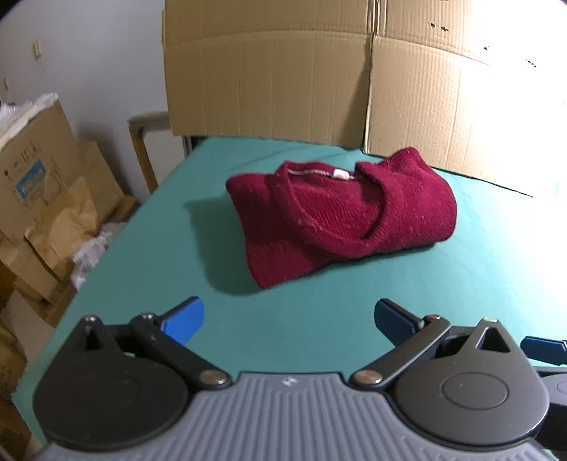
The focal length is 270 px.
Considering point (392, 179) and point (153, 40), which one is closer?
point (392, 179)

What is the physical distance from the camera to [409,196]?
0.279 metres

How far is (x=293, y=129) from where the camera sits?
0.502 m

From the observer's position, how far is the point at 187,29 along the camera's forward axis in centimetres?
40.0

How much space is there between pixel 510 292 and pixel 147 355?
0.408 metres

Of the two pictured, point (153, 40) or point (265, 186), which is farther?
point (153, 40)

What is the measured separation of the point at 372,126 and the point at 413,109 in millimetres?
87

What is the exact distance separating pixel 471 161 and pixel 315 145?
32.3 centimetres

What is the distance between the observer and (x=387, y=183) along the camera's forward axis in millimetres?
295

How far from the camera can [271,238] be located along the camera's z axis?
11.25 inches

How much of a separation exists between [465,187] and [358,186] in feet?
0.871

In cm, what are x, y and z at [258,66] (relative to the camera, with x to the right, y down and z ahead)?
(-6.1, -32.5, 43.4)

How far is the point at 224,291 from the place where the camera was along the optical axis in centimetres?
29.7

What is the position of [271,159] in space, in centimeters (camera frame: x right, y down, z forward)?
(-3.4, -13.5, 47.0)

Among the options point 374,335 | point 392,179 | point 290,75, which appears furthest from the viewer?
point 290,75

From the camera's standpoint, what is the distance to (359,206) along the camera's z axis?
280 millimetres

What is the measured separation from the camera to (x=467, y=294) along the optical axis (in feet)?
0.896

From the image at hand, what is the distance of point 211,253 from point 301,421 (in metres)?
0.309

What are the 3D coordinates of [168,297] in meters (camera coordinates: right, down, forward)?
(-0.149, 0.079, 0.292)

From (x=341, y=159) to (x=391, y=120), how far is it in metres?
0.123

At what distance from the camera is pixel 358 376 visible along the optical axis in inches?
2.35

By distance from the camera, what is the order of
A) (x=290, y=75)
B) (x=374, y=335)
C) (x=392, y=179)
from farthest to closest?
(x=290, y=75) > (x=392, y=179) > (x=374, y=335)

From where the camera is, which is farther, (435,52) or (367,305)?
(435,52)
